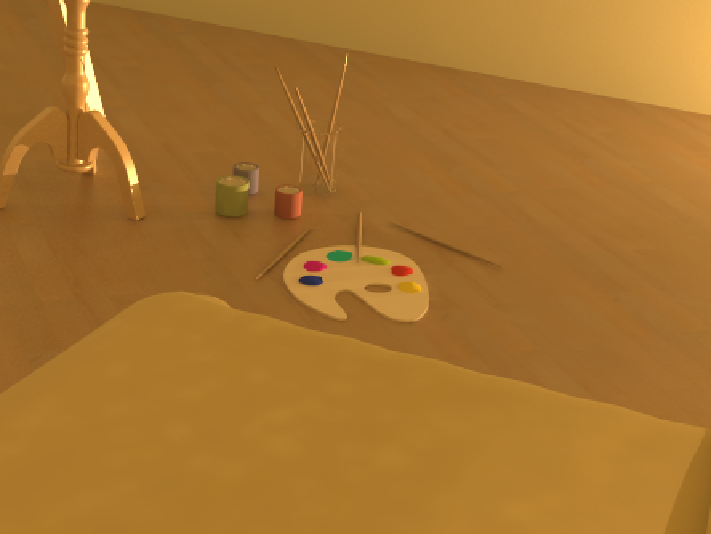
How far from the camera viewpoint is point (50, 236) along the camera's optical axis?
9.72ft

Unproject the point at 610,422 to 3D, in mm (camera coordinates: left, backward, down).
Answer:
(-268, -1492, 163)

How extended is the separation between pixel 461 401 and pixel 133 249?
1535 millimetres

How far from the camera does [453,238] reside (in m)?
3.13

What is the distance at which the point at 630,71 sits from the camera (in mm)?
4277

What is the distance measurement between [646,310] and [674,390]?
345 mm

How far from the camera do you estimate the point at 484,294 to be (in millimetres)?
2859

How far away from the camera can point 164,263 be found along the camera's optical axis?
2.88m

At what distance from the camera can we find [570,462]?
4.65 feet

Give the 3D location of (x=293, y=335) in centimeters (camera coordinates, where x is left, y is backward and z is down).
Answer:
(7, -163, 8)

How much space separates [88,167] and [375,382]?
172cm

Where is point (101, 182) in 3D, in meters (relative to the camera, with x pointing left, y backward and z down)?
(0.58, -3.29, -0.20)

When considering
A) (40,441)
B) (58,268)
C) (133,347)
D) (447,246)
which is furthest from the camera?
(447,246)

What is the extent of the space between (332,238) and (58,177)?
0.69m

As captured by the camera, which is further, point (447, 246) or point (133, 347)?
point (447, 246)

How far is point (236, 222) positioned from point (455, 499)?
1843mm

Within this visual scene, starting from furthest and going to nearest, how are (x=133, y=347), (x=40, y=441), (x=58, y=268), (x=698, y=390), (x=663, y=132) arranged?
(x=663, y=132) → (x=58, y=268) → (x=698, y=390) → (x=133, y=347) → (x=40, y=441)

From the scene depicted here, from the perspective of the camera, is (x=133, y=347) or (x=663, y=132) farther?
(x=663, y=132)

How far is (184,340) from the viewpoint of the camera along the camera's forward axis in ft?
5.27

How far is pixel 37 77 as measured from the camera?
4030 millimetres

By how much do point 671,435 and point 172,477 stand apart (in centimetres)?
52

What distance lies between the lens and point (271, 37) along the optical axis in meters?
4.68

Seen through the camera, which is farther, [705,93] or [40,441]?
[705,93]
